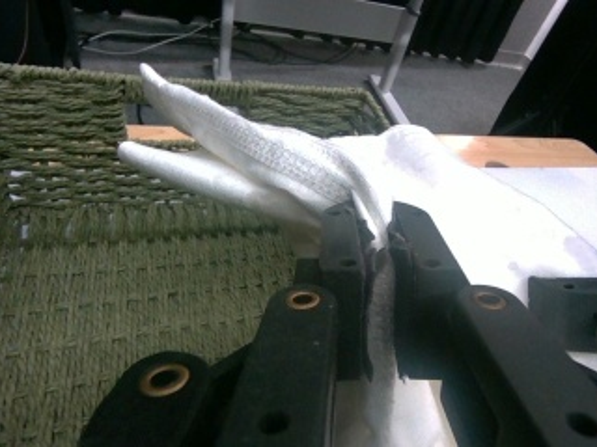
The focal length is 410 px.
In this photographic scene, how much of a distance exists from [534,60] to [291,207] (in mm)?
1597

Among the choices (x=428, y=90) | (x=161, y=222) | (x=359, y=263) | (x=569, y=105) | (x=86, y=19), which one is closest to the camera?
(x=359, y=263)

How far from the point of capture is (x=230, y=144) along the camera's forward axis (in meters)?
0.128

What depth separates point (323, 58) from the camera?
6.784 feet

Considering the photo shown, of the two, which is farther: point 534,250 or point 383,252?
point 534,250

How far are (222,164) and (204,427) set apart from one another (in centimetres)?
9.4

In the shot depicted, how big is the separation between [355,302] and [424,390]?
0.028 m

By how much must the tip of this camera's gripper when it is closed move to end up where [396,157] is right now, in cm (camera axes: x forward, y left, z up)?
(4.9, -2.0, 3.4)

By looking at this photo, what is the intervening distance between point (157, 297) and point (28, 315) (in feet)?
0.244

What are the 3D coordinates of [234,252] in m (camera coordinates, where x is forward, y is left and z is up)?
(0.329, 0.050, -0.023)

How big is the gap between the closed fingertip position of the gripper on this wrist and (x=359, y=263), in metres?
0.032

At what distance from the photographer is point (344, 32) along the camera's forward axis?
1.706 meters

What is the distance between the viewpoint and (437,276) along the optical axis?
0.253 ft

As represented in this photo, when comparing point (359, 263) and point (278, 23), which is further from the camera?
point (278, 23)

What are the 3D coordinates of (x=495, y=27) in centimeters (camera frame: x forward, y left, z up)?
(227.1, -115.4, 115.6)

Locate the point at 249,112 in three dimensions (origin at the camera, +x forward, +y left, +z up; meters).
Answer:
(0.301, 0.035, 0.081)

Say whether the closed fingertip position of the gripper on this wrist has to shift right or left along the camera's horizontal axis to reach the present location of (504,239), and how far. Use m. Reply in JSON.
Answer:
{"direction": "right", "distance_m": 0.052}

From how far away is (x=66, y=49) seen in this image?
1403mm

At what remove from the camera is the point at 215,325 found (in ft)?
0.929

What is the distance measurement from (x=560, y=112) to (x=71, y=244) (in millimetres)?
1643

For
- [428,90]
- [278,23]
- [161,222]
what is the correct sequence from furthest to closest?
[428,90], [278,23], [161,222]

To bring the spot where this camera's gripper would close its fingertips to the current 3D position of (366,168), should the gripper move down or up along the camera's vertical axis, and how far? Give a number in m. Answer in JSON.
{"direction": "up", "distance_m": 0.024}

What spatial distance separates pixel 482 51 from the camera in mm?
2401

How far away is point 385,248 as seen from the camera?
98mm

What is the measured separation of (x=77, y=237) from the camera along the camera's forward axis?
31.1cm

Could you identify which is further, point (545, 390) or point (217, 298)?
point (217, 298)

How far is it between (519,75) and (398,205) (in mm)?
2954
